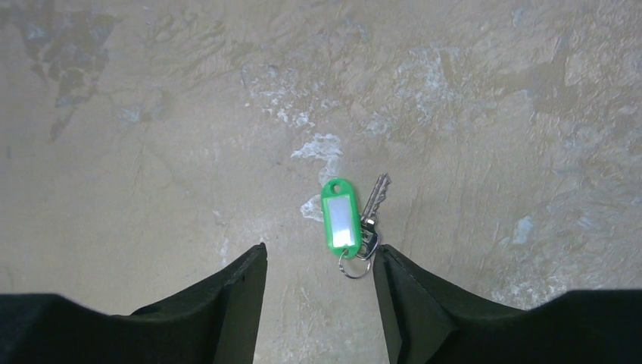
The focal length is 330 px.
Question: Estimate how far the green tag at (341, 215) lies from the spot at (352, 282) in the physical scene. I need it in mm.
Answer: approx. 43 mm

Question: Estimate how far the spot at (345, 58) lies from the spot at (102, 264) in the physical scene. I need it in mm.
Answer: approx. 246 mm

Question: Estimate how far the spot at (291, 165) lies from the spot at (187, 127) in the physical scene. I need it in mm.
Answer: approx. 87 mm

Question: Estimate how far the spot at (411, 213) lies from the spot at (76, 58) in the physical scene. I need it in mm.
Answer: approx. 297 mm

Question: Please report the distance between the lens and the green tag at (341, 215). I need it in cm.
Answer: approx. 20.2 cm

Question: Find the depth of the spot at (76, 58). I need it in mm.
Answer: approx. 271 mm

